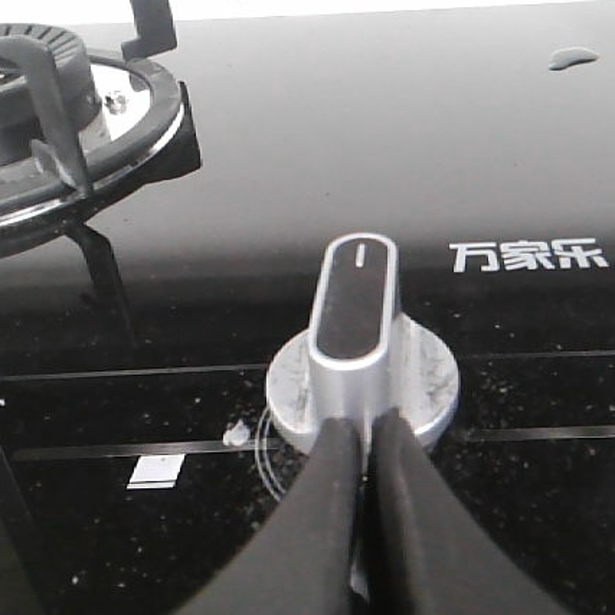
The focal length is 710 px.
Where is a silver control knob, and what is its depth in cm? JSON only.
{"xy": [362, 360], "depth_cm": 12.7}
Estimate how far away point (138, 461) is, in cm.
17.2
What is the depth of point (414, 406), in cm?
15.0
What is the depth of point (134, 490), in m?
0.17
